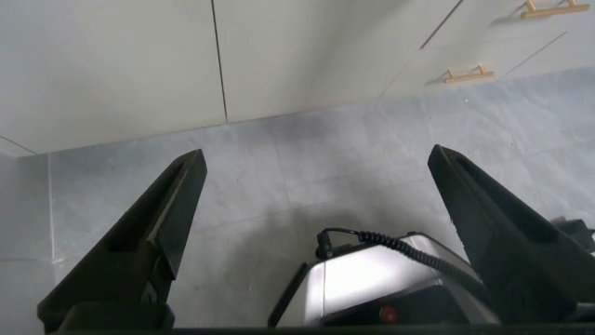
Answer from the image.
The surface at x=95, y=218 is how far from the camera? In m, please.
0.703 m
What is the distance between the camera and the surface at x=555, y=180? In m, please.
0.987 m
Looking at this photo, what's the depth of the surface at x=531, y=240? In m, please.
0.092 m
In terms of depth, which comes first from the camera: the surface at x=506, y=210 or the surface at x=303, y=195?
The surface at x=506, y=210
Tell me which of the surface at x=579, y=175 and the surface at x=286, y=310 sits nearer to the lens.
The surface at x=286, y=310
